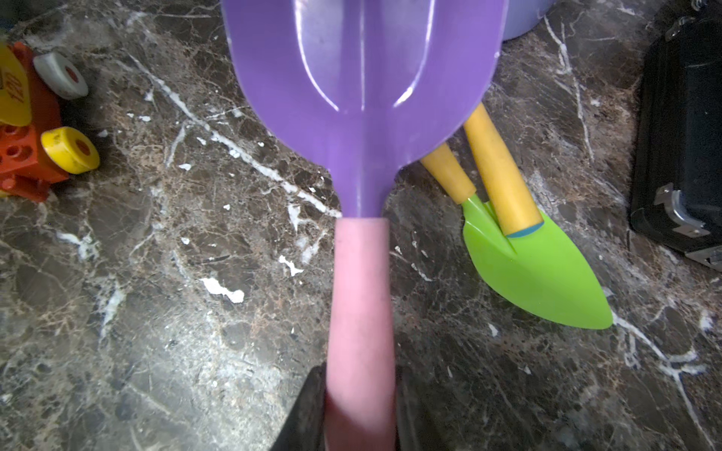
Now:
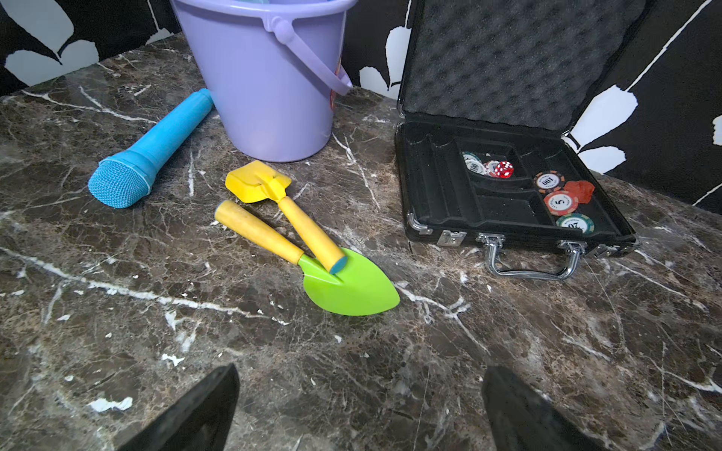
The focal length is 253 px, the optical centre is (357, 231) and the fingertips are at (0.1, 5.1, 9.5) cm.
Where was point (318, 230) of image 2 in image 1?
[513, 169]
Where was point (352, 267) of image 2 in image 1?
[540, 239]
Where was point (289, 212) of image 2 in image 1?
[476, 127]
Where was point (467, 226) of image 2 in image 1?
out of view
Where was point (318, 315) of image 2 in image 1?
[472, 287]
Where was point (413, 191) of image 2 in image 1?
[686, 155]
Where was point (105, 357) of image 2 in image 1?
[221, 232]
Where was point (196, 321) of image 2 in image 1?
[322, 230]
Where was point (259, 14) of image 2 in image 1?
out of view
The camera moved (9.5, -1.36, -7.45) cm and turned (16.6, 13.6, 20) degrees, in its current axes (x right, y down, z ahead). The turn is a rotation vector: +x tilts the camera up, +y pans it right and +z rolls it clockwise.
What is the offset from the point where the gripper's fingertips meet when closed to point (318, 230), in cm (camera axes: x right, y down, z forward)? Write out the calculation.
In image 1: (513, 169)
Lens distortion: small
Without the rotation = (513, 169) rotated by (-16.6, -13.6, -20) degrees = (421, 212)
Disparity in x = 421 - 318 = 103 px
Pixels from centre = 421 - 357 = 64 px
Depth = (focal length · move right - pixels from centre · move ahead) / disparity = (253 · 9.5 - 64 · (-7.45)) / 103 = (2403.5 - (-476.8)) / 103 = 2880.3 / 103 = 28.0 cm
Right of the camera = (x - centre x) · depth / focal length = (318 - 357) · 28.0 / 253 = -4.3 cm
Down from the camera = (y - centre y) · depth / focal length = (230 - 231) · 28.0 / 253 = -0.1 cm
Offset = (right, down, depth) - fingertips = (-4.3, -0.1, 28.0) - (0.1, 5.1, 9.5) = (-4.4, -5.2, 18.5) cm
Is that point where the fingertips would close? no
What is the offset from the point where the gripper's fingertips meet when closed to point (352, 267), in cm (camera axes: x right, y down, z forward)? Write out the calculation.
In image 1: (540, 239)
Lens distortion: small
Without the rotation = (540, 239) rotated by (-16.6, -13.6, -20) degrees = (468, 260)
Disparity in x = 468 - 352 = 116 px
Pixels from centre = 468 - 357 = 111 px
Depth = (focal length · move right - pixels from centre · move ahead) / disparity = (253 · 9.5 - 111 · (-7.45)) / 116 = (2403.5 - (-826.95)) / 116 = 3230.45 / 116 = 27.8 cm
Right of the camera ≈ -0.5 cm
Down from the camera ≈ 3.6 cm
Offset = (right, down, depth) - fingertips = (-0.5, 3.6, 27.8) - (0.1, 5.1, 9.5) = (-0.6, -1.5, 18.3) cm
Is that point where the fingertips would close? no
